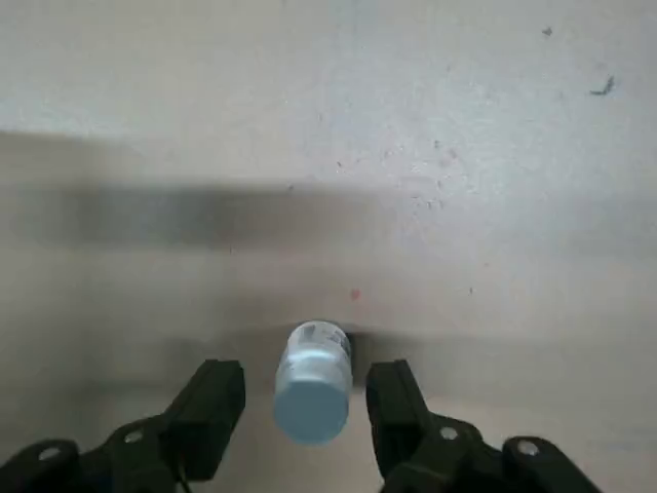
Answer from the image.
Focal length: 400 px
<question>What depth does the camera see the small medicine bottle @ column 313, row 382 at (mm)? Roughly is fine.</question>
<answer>145</answer>
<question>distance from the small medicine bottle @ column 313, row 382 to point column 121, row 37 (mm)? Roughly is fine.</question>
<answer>174</answer>
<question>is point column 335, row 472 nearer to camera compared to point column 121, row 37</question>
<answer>No.</answer>
